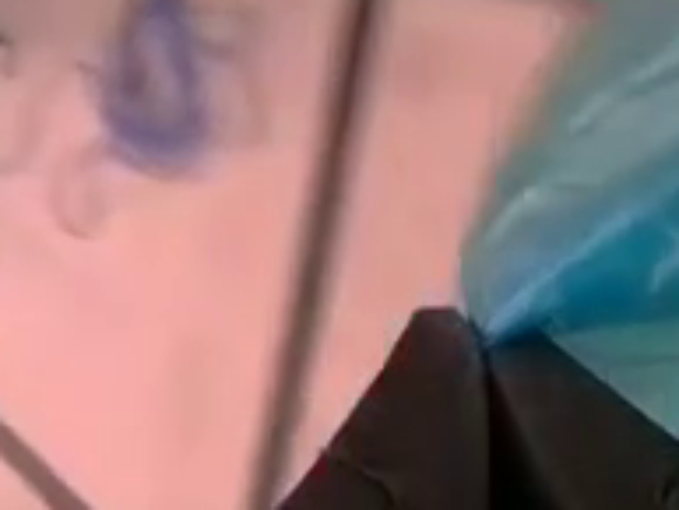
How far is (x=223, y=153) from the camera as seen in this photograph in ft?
5.844

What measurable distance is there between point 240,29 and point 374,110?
12.56 inches

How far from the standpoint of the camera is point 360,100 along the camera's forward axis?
5.093 ft

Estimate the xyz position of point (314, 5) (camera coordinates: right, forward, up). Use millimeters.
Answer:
(-34, 1612, 358)

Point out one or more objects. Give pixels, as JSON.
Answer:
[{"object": "teal-green bag", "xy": [568, 332]}]

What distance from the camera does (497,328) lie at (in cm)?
10.0

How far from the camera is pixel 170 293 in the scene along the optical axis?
189.7 centimetres

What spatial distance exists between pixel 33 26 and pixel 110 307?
593 millimetres

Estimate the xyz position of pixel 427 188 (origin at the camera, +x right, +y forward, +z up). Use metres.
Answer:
(0.115, 1.469, 0.088)

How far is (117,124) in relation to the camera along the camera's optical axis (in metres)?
1.999

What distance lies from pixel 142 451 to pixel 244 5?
776 mm

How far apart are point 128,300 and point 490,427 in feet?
6.361

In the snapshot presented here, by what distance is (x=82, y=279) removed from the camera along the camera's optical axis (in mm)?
2095

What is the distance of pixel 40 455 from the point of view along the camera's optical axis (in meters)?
2.232

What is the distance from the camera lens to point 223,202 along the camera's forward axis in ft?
5.856
